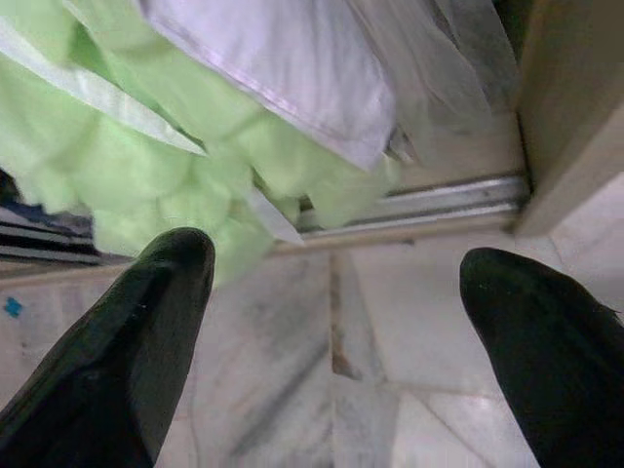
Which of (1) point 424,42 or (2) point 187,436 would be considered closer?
(1) point 424,42

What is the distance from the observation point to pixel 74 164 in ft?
1.028

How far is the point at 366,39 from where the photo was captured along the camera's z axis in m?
0.284

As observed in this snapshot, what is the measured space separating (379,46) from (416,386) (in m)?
0.547

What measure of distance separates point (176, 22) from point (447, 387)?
2.061 feet

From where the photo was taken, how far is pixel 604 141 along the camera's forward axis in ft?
0.893

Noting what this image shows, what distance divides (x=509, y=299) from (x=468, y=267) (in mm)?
19

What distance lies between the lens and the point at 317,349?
0.728 m

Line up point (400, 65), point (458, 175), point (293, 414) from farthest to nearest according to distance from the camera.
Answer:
point (293, 414)
point (458, 175)
point (400, 65)

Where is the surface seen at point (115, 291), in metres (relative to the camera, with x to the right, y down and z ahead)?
(-0.034, 0.009, 0.067)

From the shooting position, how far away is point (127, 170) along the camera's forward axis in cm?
34.0

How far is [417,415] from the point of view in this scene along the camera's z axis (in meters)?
0.644

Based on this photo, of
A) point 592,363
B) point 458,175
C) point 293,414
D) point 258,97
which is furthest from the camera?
point 293,414

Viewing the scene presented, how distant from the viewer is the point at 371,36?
0.288 meters

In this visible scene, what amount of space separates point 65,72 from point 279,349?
59.0 centimetres

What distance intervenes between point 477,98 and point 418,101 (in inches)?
3.11

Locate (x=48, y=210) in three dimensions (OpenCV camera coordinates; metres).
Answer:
(-0.238, -0.023, 0.354)

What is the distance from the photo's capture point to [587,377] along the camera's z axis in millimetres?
61

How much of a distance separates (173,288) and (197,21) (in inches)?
7.80

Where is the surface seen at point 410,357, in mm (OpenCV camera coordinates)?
(161, 203, 666)

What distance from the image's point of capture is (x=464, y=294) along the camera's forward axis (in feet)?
0.333

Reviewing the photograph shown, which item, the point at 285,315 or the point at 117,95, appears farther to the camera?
the point at 285,315

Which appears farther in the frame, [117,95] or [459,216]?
[459,216]
